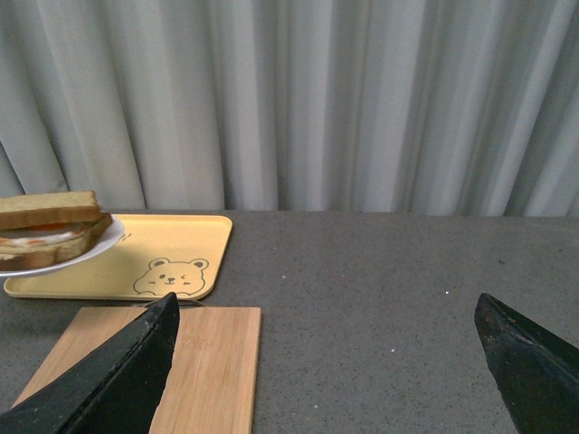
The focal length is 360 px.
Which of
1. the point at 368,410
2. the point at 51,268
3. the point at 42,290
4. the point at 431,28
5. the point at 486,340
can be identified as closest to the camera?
the point at 486,340

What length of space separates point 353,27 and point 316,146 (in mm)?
210

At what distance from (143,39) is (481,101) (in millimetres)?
580

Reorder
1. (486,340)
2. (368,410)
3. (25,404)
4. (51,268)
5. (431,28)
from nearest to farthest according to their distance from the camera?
(25,404) < (486,340) < (368,410) < (51,268) < (431,28)

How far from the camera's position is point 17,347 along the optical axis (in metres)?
0.436

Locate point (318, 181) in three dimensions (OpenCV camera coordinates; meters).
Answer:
(0.058, -0.080, 0.718)

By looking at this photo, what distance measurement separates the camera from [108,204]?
738 mm

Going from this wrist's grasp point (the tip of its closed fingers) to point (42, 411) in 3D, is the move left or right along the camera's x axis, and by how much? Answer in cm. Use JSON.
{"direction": "left", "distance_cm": 4.9}

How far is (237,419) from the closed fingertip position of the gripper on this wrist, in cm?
29.1

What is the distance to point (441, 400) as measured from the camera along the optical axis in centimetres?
37.6

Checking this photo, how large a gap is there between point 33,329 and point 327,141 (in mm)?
541

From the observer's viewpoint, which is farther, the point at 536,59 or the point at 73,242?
the point at 536,59

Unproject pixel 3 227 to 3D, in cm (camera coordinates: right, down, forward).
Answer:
(-32.9, 0.7, 41.0)

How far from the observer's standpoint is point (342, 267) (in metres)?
0.575

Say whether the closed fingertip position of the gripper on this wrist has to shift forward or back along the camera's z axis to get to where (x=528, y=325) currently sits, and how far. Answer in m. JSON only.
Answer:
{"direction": "back", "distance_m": 0.017}

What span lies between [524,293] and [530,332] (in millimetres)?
532

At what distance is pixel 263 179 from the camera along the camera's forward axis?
71.1cm

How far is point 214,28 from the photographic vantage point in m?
0.595

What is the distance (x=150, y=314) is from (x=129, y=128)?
2.228 feet

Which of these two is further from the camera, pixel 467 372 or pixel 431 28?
pixel 431 28

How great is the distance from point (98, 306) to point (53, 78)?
0.408m

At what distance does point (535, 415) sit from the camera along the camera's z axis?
79 mm

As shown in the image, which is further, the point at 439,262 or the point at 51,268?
the point at 439,262

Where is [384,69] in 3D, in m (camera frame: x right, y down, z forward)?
(0.164, -0.263, 0.619)

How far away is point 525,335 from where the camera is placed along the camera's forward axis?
3.17 inches

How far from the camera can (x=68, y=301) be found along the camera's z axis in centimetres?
50.8

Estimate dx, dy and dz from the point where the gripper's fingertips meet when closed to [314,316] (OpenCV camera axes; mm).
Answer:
(25, 104, 380)
